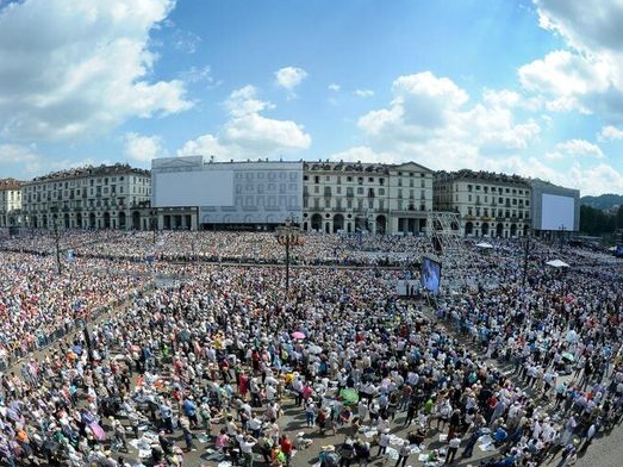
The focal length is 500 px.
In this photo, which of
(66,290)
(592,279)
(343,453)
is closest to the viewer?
(343,453)

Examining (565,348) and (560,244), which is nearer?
(565,348)

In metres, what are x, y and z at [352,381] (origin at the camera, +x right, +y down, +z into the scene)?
(1.30, 4.79, 16.19)

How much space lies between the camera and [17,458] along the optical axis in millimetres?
12096

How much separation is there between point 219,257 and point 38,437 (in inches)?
1553

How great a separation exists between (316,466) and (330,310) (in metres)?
13.8

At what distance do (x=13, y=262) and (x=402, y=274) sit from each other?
3656 centimetres

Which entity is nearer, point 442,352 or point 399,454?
point 399,454

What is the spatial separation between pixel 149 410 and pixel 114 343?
25.4 feet

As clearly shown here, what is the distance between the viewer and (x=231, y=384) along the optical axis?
17.3 metres

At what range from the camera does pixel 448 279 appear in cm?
3689

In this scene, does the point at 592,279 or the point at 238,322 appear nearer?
the point at 238,322

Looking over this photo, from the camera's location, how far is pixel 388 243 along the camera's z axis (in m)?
62.8

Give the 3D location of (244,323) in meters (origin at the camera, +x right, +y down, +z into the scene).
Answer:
(-3.10, 4.18, 23.31)

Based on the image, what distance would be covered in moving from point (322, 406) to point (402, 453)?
9.93ft

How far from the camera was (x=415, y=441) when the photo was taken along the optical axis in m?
12.7

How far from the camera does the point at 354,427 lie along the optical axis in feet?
45.2

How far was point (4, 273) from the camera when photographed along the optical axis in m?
40.0

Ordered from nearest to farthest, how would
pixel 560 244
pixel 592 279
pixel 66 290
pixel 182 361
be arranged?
pixel 182 361 → pixel 66 290 → pixel 592 279 → pixel 560 244

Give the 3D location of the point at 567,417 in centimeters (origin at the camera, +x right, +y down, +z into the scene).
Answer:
(755, 544, 1484)

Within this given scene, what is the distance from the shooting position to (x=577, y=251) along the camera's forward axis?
67.1 meters

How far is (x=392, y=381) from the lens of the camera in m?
15.8

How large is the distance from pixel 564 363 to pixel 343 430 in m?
9.91
